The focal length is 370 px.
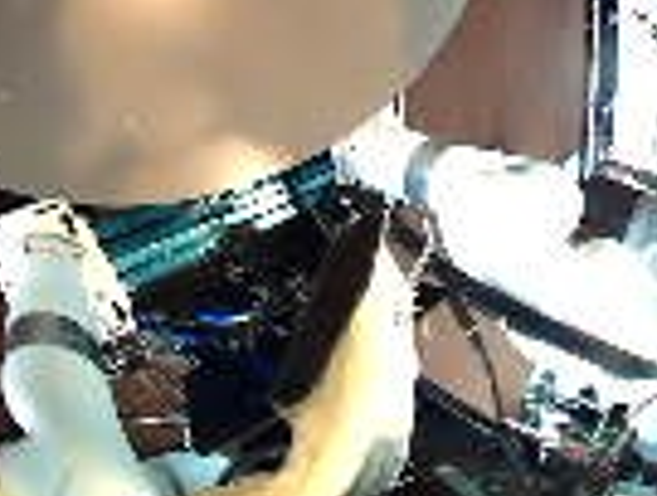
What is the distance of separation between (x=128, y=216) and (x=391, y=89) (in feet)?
1.14

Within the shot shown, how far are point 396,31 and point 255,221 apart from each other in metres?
0.30

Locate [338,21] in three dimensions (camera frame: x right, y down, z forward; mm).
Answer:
(0, -238, 352)

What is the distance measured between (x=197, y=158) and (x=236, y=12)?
0.14 m

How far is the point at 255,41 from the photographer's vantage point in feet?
1.06

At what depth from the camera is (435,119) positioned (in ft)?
4.98

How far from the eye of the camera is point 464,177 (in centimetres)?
37.4

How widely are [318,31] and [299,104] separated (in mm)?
82

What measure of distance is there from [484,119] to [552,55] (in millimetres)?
894

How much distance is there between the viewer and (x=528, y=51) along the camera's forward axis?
1719 mm

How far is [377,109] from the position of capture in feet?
1.42

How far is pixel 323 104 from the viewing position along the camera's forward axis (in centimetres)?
39.3

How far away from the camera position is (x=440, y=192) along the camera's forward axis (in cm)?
40.1

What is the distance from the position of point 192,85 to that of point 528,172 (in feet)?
1.11

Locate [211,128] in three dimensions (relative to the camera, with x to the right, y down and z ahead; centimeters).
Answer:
(-11.5, -10.4, 34.7)

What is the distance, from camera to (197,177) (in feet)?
1.19

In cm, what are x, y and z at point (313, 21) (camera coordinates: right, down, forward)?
(-2.6, -22.7, 33.9)

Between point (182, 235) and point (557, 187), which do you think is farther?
point (182, 235)

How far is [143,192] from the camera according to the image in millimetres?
343
